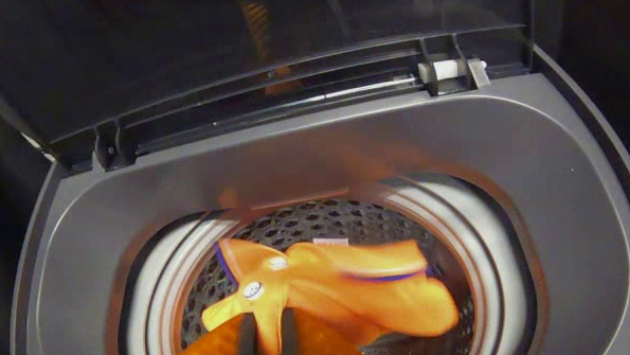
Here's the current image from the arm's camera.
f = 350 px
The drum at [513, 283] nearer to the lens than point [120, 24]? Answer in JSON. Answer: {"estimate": false}
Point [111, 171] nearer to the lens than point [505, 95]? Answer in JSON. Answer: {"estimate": false}
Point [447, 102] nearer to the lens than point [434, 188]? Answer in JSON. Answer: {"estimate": true}
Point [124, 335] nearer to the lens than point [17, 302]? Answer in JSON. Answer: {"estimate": false}
